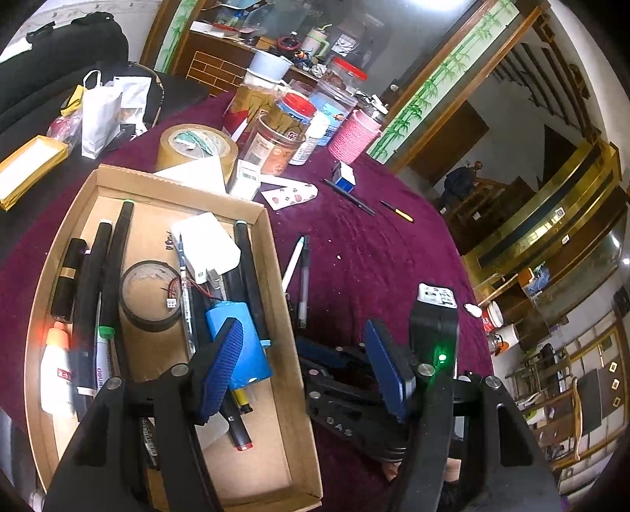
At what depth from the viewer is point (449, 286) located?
0.553m

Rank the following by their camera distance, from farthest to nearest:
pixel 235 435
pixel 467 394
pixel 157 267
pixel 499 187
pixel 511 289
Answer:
pixel 499 187 → pixel 511 289 → pixel 157 267 → pixel 235 435 → pixel 467 394

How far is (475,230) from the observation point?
3.063 m

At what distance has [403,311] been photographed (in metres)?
0.377

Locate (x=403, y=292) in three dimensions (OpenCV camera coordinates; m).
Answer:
(0.157, 0.065, 0.409)

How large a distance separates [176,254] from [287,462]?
0.216 m

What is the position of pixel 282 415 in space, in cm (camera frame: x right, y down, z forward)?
(-2.6, 13.4, 17.2)

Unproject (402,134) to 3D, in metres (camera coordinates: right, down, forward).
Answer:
(0.555, -0.760, 1.326)

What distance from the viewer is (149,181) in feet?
0.651

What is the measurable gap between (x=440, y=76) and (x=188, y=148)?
1.458 meters

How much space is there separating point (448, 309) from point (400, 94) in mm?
1364

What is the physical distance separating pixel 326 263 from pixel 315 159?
0.292 metres

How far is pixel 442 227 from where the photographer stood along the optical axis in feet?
2.681

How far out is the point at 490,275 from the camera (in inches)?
71.81

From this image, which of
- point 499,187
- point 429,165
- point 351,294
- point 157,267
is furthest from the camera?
point 429,165

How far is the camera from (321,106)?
44.9 cm

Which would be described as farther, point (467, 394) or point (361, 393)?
point (361, 393)

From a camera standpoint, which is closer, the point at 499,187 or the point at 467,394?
the point at 467,394

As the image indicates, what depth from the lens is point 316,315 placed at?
0.276 m

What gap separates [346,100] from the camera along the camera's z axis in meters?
0.450

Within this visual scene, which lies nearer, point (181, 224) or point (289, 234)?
point (181, 224)

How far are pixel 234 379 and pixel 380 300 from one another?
0.261m

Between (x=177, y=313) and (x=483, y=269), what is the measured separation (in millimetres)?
2491
